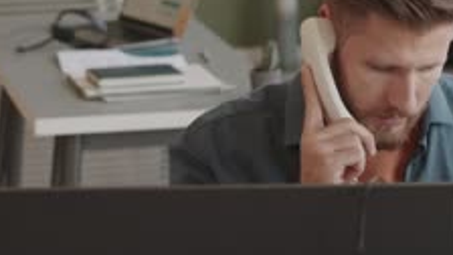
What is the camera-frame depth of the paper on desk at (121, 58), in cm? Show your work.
Edge pixels: (57, 63), (185, 59)
True size parallel to the image plane ≈ 28.3 cm
Size in the image = sqrt((185 - 57)^2 + (63 - 59)^2) = 128 px
Focal length ≈ 1850 px
Distance = focal length * true size / size in the image = 1850 * 28.3 / 128 = 409.0 cm
